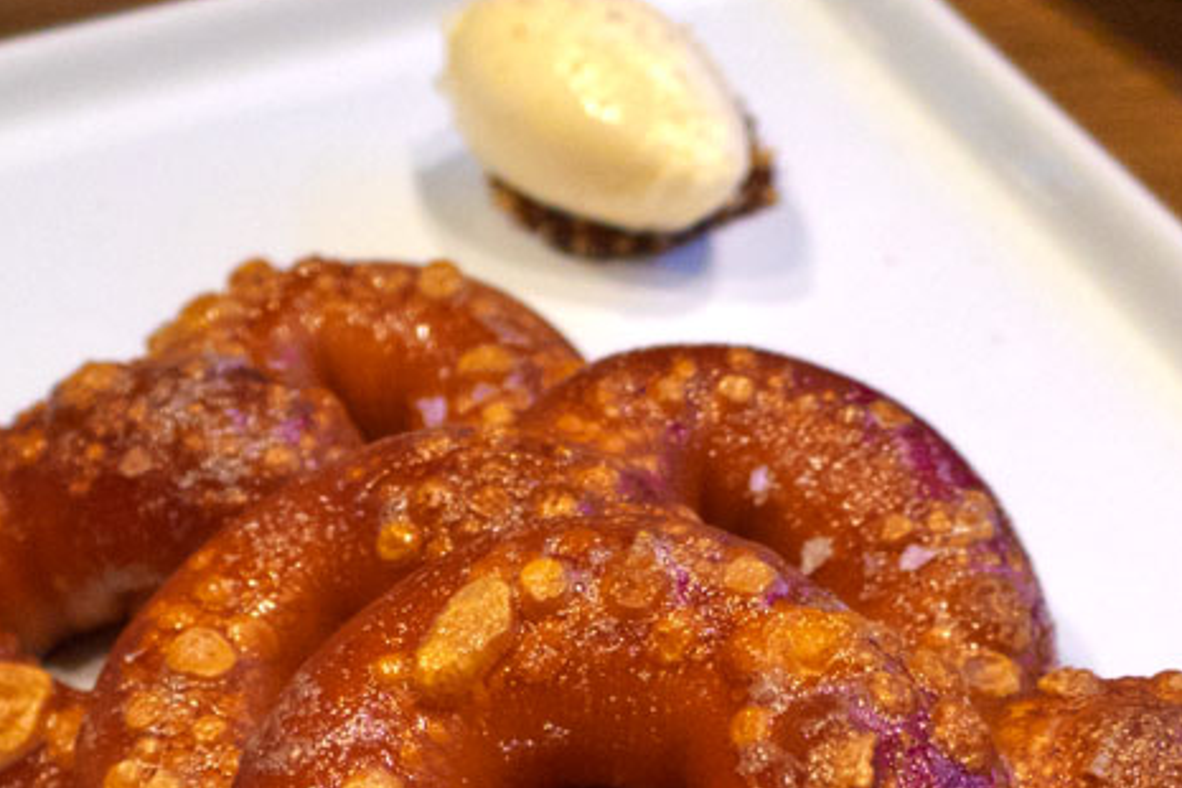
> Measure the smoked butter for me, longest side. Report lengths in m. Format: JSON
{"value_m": 0.051}
